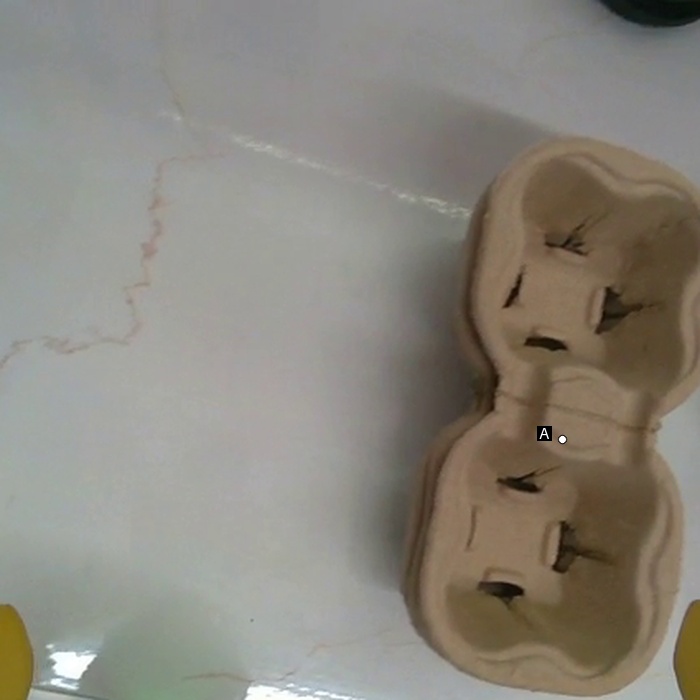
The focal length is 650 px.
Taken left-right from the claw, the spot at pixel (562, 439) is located 0.083 m right.
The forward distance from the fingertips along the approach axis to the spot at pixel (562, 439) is 0.148 m.
